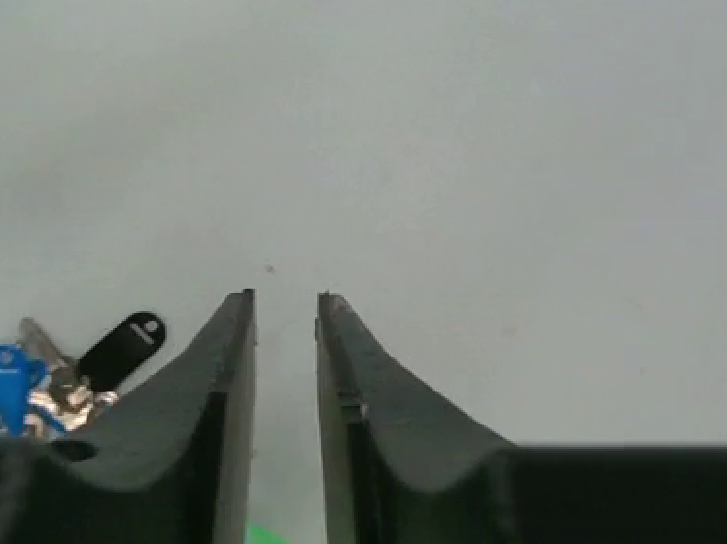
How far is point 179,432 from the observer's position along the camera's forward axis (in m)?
0.082

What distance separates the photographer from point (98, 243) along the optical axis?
374mm

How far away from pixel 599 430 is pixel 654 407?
3.9cm

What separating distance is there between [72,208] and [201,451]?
1.081ft

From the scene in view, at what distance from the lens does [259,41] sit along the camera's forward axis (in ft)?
1.443

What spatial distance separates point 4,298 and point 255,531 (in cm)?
16.2

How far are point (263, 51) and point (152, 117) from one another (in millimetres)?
80

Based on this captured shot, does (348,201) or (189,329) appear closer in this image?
(189,329)

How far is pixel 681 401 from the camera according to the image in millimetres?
446

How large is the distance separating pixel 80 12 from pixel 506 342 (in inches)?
11.92

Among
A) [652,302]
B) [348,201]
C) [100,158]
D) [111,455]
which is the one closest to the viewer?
[111,455]

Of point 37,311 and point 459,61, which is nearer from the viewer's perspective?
point 37,311

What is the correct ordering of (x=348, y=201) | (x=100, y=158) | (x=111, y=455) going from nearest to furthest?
(x=111, y=455) → (x=100, y=158) → (x=348, y=201)

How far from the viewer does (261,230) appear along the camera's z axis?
40.0 centimetres

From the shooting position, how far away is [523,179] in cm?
46.1

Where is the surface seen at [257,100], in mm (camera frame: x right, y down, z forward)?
(-61, -99, 427)

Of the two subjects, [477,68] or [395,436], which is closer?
[395,436]

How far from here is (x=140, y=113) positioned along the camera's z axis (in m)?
0.405

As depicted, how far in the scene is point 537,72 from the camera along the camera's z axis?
0.490 meters

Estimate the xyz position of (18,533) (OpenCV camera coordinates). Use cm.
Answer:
(-1.5, 1.1, 3.2)

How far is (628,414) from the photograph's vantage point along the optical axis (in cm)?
43.3

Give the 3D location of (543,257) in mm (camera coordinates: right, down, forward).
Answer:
(102, -9, 448)

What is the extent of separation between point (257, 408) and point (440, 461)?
0.307m
